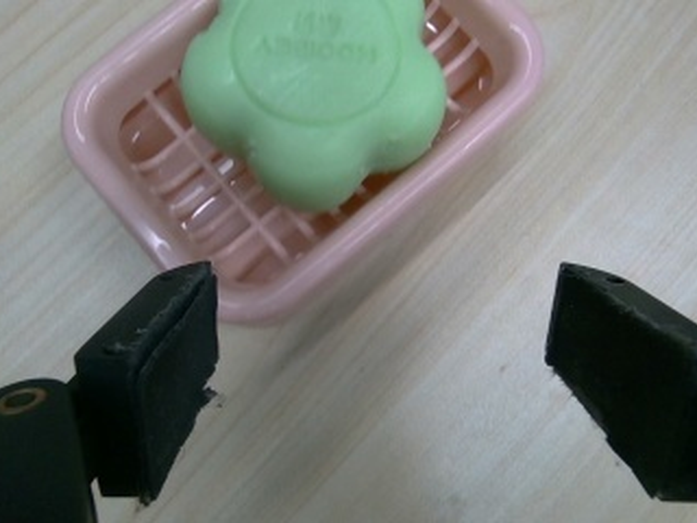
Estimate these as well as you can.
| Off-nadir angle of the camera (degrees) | 7 degrees |
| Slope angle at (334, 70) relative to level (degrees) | 3 degrees |
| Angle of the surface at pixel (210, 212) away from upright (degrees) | 87 degrees |
